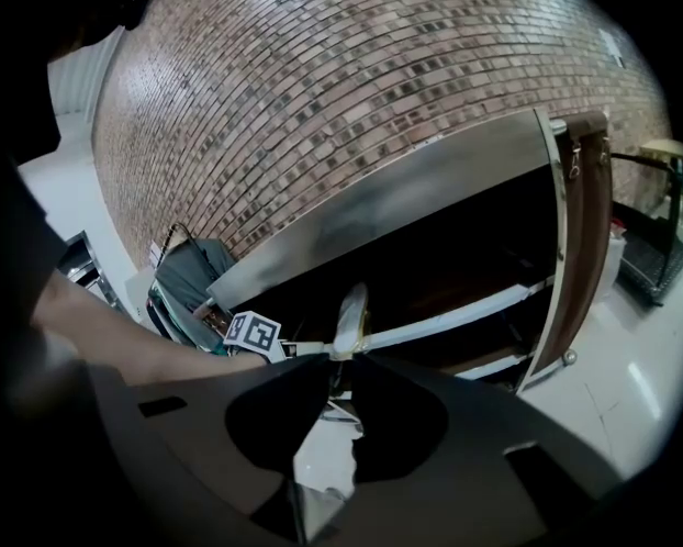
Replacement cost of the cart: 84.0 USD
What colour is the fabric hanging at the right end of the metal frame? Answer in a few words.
Brown
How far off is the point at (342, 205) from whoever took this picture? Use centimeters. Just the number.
20.5
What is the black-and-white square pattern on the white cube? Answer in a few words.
A fiducial marker
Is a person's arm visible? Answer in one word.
Yes
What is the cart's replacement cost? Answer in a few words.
84.0 USD
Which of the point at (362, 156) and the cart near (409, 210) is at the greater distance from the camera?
point at (362, 156)
